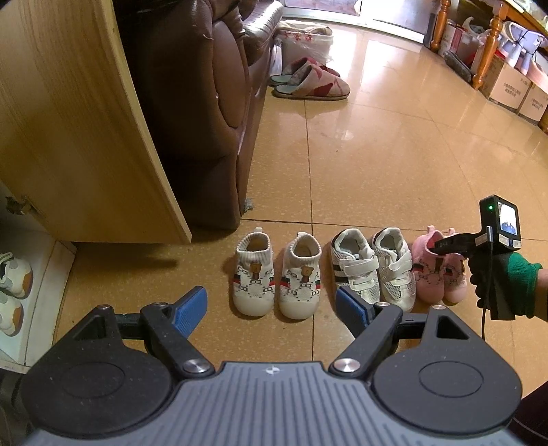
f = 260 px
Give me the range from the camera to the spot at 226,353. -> 35.3 cm
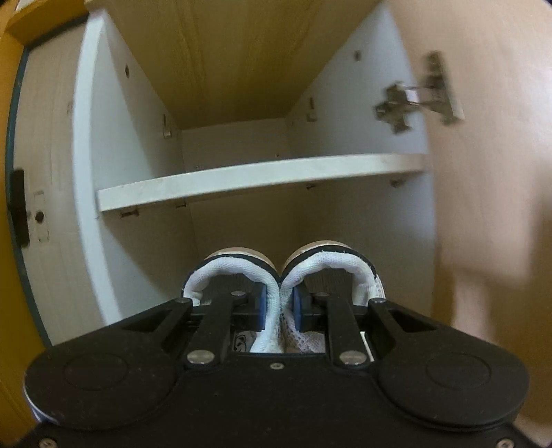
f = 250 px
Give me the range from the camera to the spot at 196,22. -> 22.2 cm
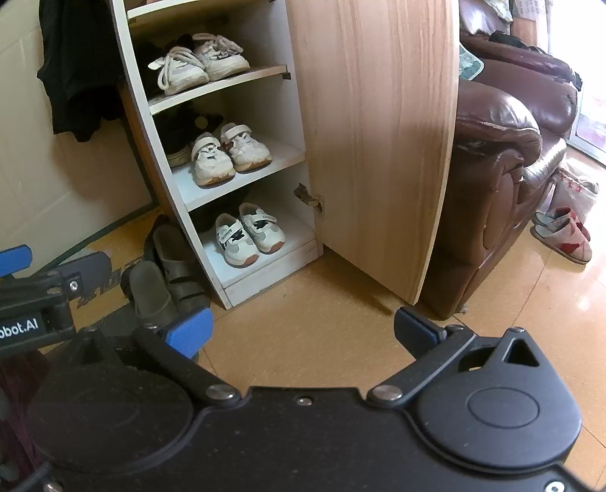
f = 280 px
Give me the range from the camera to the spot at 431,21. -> 21.9 cm
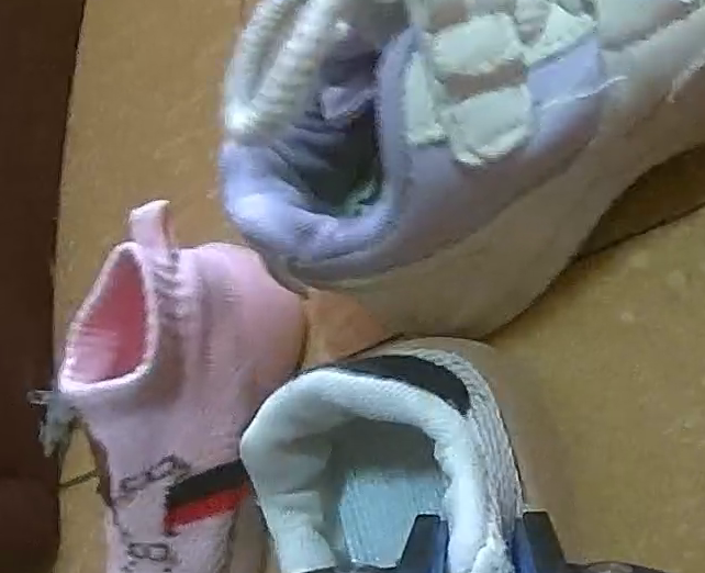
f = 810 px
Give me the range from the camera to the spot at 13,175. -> 39.6 cm
